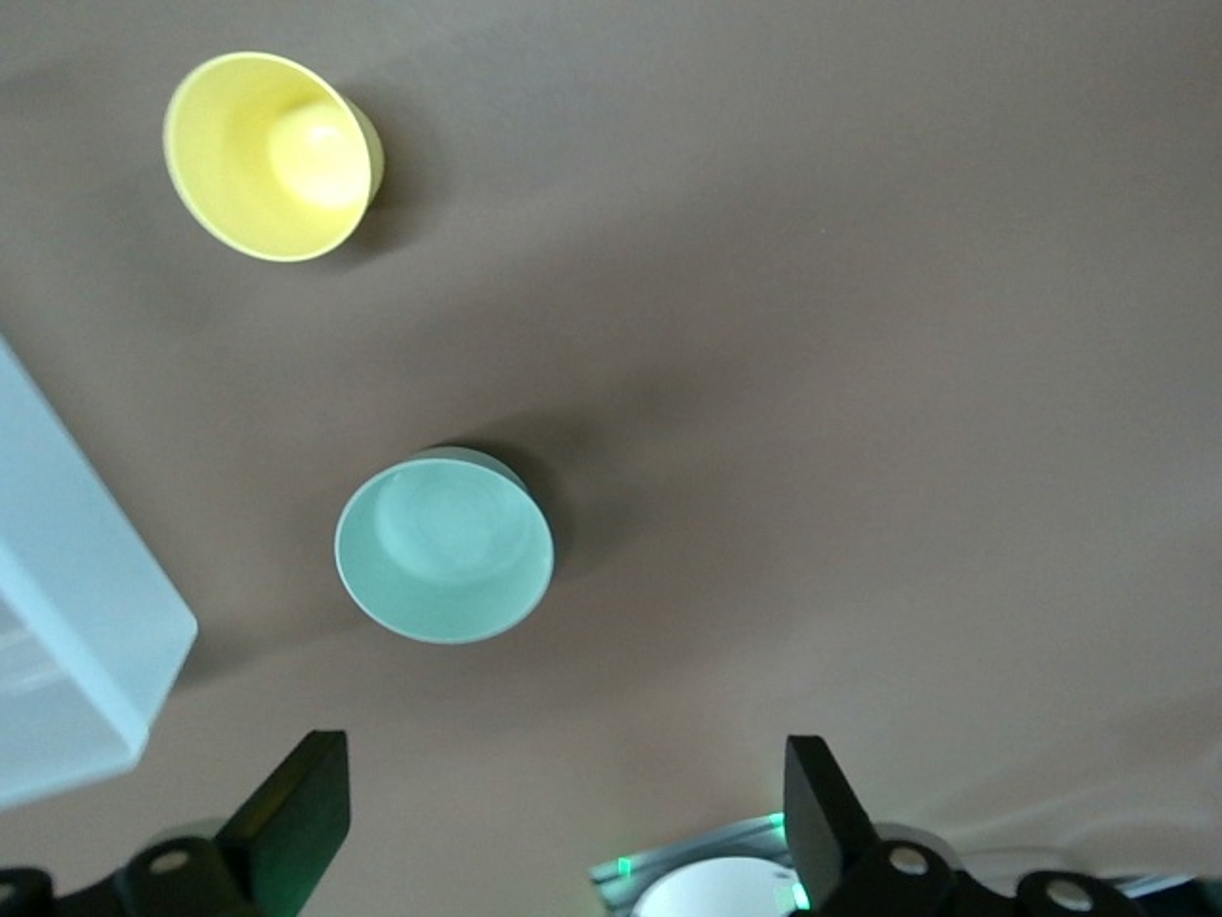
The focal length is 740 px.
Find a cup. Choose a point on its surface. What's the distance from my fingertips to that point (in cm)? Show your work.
Where the fingertips would meet: at (570, 746), depth ≈ 16.4 cm
Cup: at (273, 161), depth ≈ 36.2 cm
Ahead = object depth - fingertip depth = 36.2 - 16.4 = 19.8 cm
Right of the fingertips ≈ -15.9 cm
Down from the fingertips ≈ -21.3 cm
Distance = √(ahead² + right² + down²) = √(19.8² + (-15.9)² + (-21.3)²) = 33.1 cm
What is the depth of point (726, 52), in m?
0.36
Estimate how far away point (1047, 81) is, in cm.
38.2
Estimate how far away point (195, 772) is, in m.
0.53
